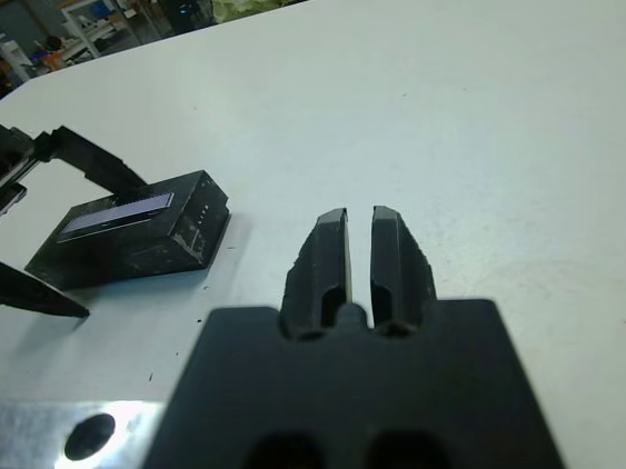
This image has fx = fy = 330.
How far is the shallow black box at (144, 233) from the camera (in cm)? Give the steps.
Real size ≈ 12.3 cm
Edge pixels: (29, 261), (228, 213)
Size in the image = sqrt((228 - 29)^2 + (261 - 213)^2) = 205 px
Distance from the camera = focal length * real size / size in the image = 330 * 12.3 / 205 = 19.8 cm
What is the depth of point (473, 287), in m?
0.15
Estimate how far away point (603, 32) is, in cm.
27.9
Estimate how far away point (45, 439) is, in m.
0.15
